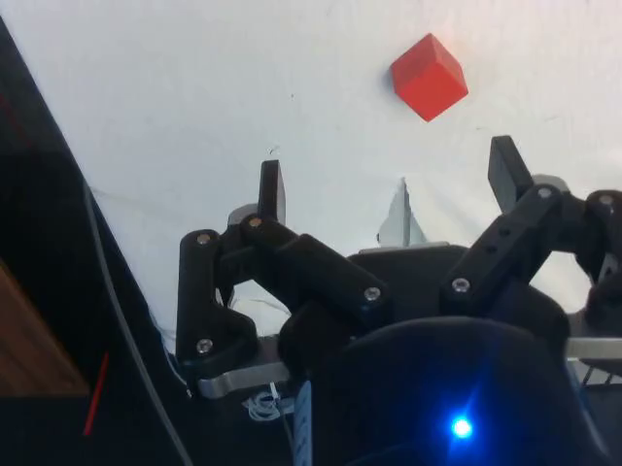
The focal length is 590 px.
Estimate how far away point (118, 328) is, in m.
1.242
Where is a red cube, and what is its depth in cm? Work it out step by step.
Location: (429, 78)
Edges: (406, 52), (450, 106)
Size in the image = √((450 − 406)² + (106 − 52)²) = 70 px
Physical size ≈ 6.7 cm
Depth = focal length × physical size ÷ size in the image = 590 × 6.7 ÷ 70 = 56.5 cm
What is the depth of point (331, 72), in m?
0.590
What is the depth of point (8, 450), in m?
1.097
